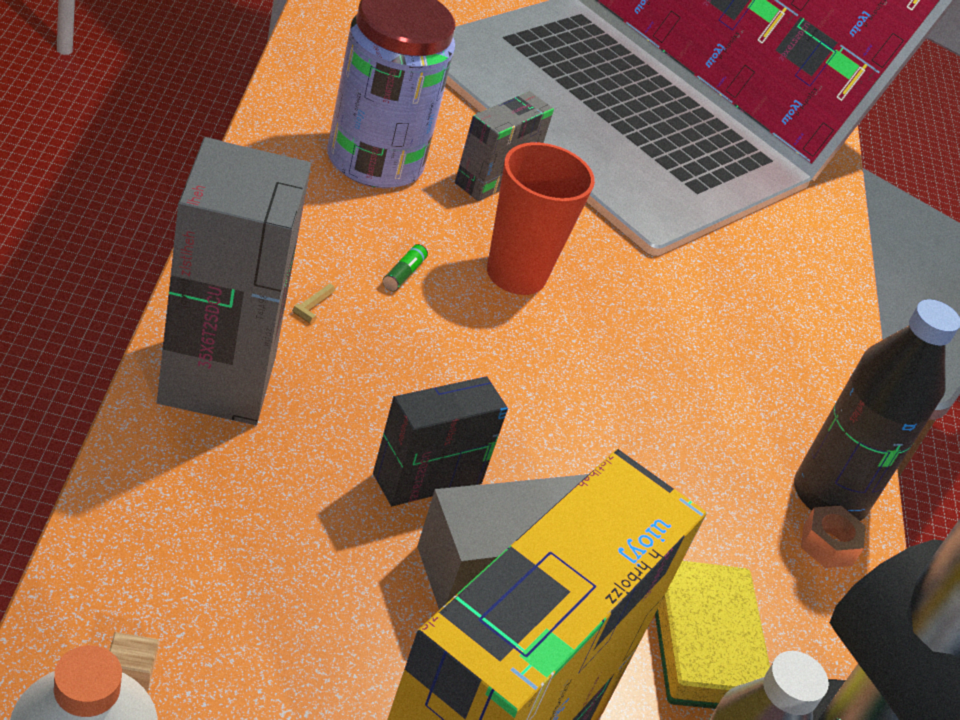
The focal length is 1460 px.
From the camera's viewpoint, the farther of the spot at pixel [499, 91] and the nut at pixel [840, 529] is the spot at pixel [499, 91].
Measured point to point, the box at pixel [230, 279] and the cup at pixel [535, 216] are 277 mm apart.
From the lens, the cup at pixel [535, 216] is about 1098 mm away.
